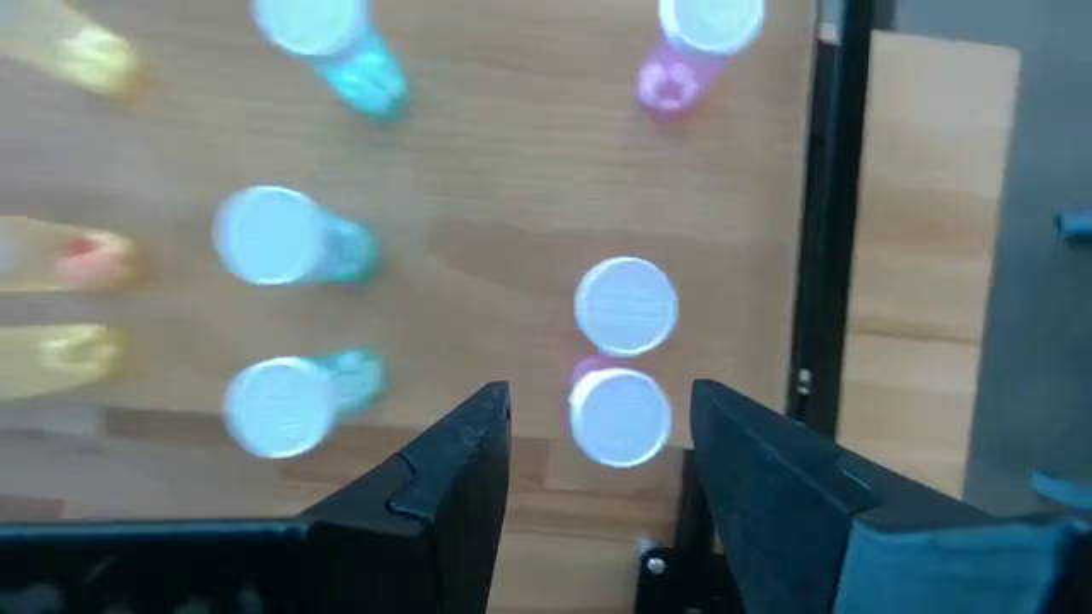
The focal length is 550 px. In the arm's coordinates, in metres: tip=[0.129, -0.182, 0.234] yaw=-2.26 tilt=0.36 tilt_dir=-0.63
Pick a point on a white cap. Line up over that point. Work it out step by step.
White cap: at (620, 406)
Where the gripper would land: (599, 377)
Offset right in the image: about 0.006 m
Offset up in the image: about -0.008 m
Image right, in the arm's axes = (cos(yaw), sin(yaw)) = (cos(-2.26), sin(-2.26)) = (-0.636, -0.772)
Image up, in the arm's axes = (-sin(yaw), cos(yaw)) = (0.772, -0.636)
Move = offset right * image right + offset up * image up = 0.006 * (-0.636, -0.772) + (-0.008) * (0.772, -0.636) = (-0.010, 0.000) m
Goal = tip + move = (0.129, -0.182) + (-0.010, 0.000) = (0.119, -0.182) m
Length of the move = sqrt((-0.010)^2 + 0.000^2) = 0.010 m
Lined up to begin with (within 0.02 m)? 0.010 < 0.02, so yes
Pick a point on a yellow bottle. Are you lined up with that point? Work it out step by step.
Yellow bottle: at (58, 256)
Where the gripper would land: (599, 377)
Offset right in the image: about -0.176 m
Offset up in the image: about 0.035 m
Image right, in the arm's axes = (cos(yaw), sin(yaw)) = (cos(-2.26), sin(-2.26)) = (-0.636, -0.772)
Image up, in the arm's axes = (-sin(yaw), cos(yaw)) = (0.772, -0.636)
Move = offset right * image right + offset up * image up = -0.176 * (-0.636, -0.772) + 0.035 * (0.772, -0.636) = (0.139, 0.114) m
Goal = tip + move = (0.129, -0.182) + (0.139, 0.114) = (0.268, -0.068) m
Length of the move = sqrt(0.139^2 + 0.114^2) = 0.180 m
Lined up (within 0.02 m)? 0.180 >= 0.02, so no
